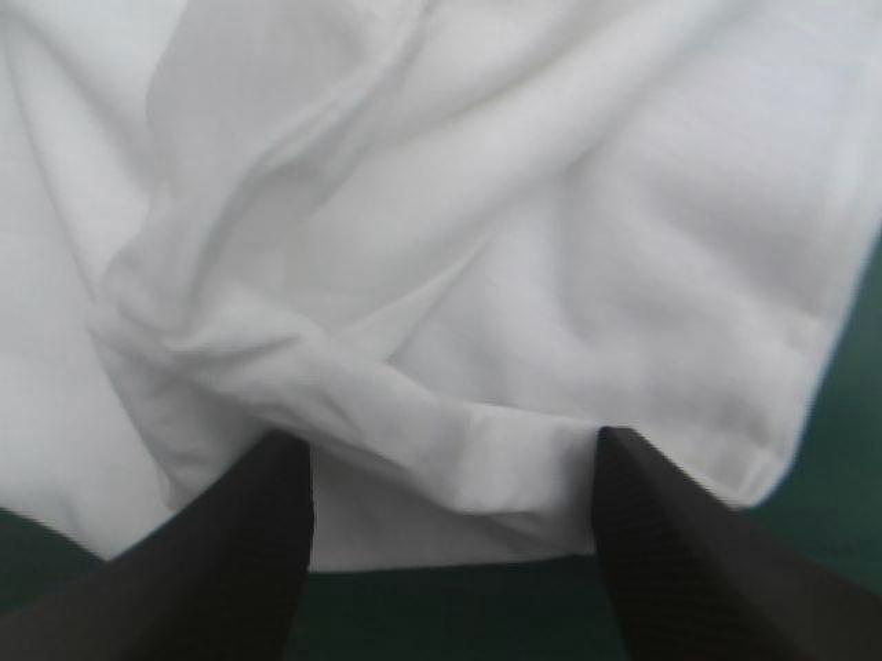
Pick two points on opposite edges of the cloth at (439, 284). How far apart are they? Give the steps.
Physical size ≈ 15.2 cm
Opposite edges: (70, 284), (853, 284)
Size in the image = 853 − 70 = 783 px
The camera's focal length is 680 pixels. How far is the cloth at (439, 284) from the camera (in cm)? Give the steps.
Depth = focal length × physical size ÷ size in the image = 680 × 15.2 ÷ 783 = 13.2 cm
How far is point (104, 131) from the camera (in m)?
0.136
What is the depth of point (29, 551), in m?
0.161
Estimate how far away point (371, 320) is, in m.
0.131
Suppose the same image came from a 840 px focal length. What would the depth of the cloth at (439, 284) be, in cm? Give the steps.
Depth = focal length × physical size ÷ size in the image = 840 × 15.2 ÷ 783 = 16.3 cm
